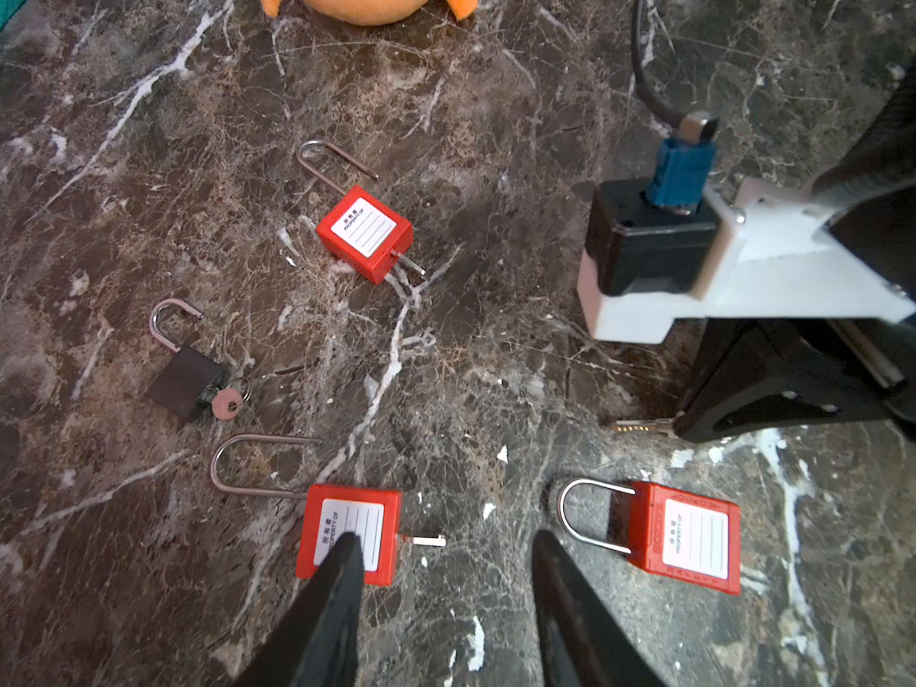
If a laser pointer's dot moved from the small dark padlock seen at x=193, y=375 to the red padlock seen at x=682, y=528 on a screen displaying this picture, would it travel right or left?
Right

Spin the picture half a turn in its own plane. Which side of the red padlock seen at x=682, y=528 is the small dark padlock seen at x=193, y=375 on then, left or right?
Right

